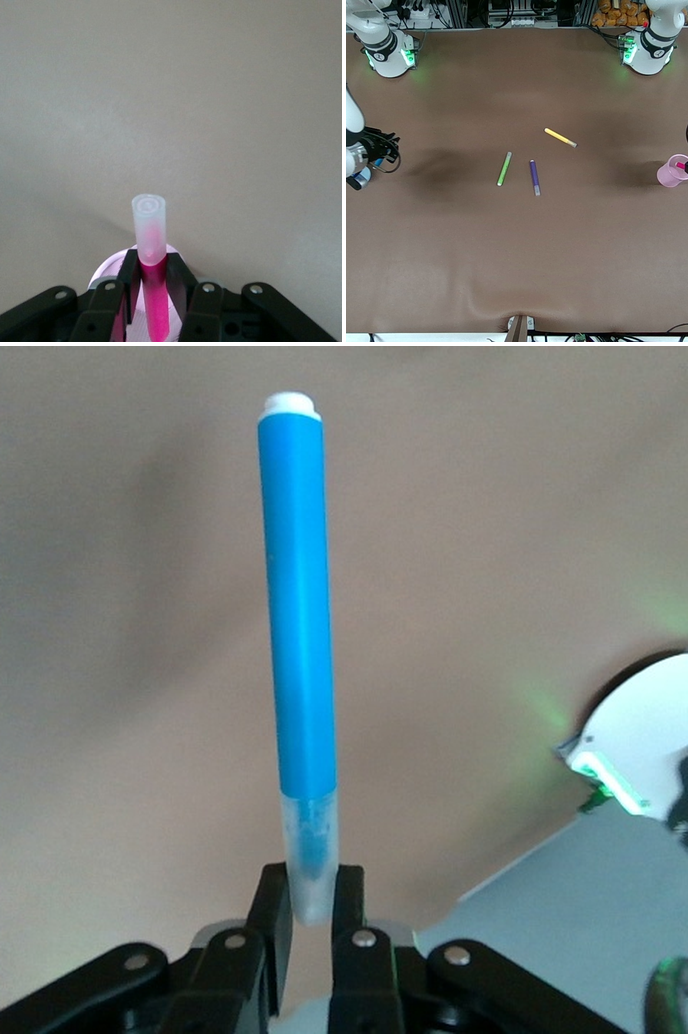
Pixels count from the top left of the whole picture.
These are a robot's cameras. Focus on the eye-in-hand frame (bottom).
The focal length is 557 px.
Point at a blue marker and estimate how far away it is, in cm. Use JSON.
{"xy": [298, 620], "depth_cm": 12.8}
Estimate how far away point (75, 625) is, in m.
0.307
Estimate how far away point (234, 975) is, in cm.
10.5
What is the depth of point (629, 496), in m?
0.376
